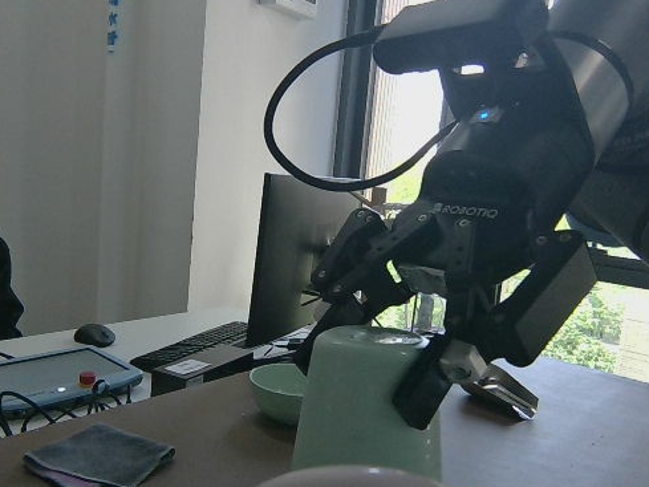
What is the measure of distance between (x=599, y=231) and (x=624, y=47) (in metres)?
0.137

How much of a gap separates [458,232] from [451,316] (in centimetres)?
4.3

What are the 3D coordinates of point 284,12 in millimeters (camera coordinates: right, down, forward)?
(-182, -1050, 2858)

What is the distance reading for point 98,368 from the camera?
1218mm

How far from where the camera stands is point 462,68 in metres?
0.316

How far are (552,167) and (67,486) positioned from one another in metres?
0.580

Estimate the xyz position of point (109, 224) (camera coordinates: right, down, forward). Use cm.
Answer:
(-94.8, -8.2, 270.3)

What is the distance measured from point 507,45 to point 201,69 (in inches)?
92.48

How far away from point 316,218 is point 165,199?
1516 millimetres

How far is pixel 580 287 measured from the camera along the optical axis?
28.5 centimetres

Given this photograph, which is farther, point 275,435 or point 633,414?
point 633,414

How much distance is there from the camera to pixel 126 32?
8.621ft

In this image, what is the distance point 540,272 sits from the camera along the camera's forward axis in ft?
0.915

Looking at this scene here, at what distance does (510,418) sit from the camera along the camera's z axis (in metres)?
0.969

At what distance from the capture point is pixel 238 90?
268.6 cm

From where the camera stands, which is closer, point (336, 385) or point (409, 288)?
point (336, 385)

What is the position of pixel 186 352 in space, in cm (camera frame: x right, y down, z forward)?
(-31.2, 24.6, 138.0)

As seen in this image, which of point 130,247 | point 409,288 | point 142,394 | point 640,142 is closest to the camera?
point 409,288

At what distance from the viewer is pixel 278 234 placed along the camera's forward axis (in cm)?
112.6

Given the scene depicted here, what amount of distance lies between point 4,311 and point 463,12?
1.691 metres

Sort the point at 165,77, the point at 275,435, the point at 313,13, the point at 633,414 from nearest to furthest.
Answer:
the point at 275,435 < the point at 633,414 < the point at 165,77 < the point at 313,13

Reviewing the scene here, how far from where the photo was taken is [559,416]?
1004mm

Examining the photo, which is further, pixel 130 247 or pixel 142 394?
pixel 130 247
